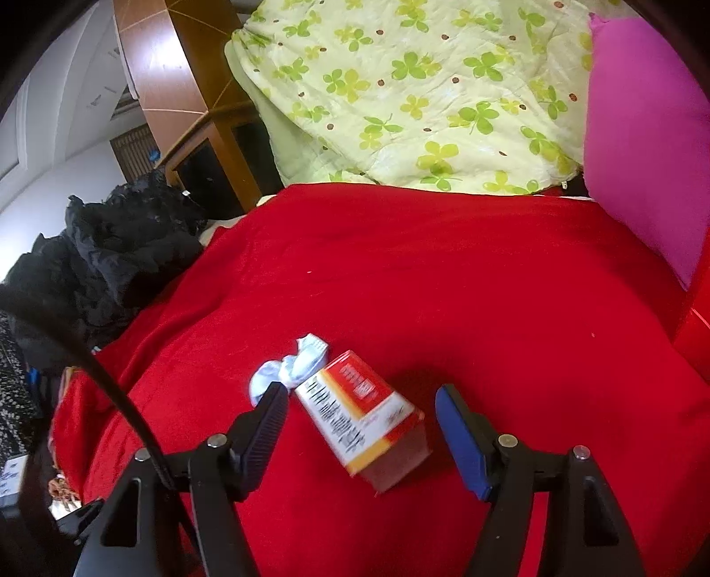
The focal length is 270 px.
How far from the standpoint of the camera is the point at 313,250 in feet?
1.449

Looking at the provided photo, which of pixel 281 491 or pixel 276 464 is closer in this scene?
pixel 281 491

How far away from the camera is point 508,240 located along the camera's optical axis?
297mm

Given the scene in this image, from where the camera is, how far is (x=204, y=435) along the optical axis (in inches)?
9.15

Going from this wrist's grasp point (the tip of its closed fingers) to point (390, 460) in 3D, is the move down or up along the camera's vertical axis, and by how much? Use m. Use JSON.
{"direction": "down", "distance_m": 0.042}

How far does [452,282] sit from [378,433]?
19.1 cm

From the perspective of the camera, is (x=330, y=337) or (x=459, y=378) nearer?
(x=459, y=378)

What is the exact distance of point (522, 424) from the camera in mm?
143

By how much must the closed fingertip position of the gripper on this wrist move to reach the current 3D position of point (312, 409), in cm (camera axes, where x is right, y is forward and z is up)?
(-3.0, 3.2, -2.3)

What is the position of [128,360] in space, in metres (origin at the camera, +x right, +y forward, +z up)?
(-0.463, 0.393, -0.095)

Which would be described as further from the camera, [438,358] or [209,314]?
[209,314]

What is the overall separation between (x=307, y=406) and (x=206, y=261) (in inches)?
17.89

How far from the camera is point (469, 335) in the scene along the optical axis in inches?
8.48

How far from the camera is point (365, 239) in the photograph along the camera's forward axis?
0.417 meters

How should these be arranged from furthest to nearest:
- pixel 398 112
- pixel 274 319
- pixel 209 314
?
1. pixel 398 112
2. pixel 209 314
3. pixel 274 319

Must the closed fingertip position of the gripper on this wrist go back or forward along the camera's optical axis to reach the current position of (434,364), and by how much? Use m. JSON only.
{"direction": "forward", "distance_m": 0.079}

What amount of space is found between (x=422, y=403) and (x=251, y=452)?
0.458 feet

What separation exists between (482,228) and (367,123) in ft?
1.498

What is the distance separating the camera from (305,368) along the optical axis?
0.227 meters

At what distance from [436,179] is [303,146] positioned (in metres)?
0.491

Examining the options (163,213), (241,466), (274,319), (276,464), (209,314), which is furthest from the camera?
(163,213)

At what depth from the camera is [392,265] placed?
0.337 metres

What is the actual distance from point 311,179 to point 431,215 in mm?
567

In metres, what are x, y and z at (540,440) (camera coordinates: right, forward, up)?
(0.113, 0.130, -0.079)

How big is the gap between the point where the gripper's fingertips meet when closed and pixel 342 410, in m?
0.033

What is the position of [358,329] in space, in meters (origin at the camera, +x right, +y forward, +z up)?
(-0.001, 0.273, -0.016)

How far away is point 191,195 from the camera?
84.8cm
